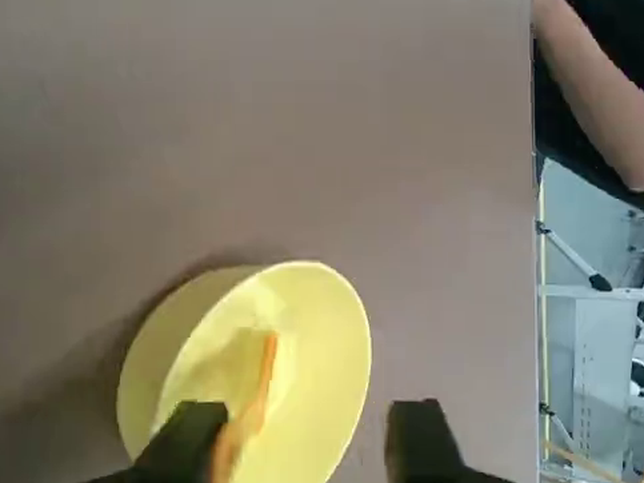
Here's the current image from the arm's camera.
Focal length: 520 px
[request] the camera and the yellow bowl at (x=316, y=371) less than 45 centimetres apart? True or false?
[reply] True.
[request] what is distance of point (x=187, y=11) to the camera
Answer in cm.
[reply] The camera is 20.2 centimetres from point (x=187, y=11).
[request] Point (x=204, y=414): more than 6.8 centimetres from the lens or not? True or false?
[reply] True.
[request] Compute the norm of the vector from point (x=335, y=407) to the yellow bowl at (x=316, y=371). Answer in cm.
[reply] Just about 2.0 centimetres.
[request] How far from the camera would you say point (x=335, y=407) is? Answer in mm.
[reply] Roughly 252 millimetres.
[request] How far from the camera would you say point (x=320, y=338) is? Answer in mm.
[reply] Maybe 252 millimetres.
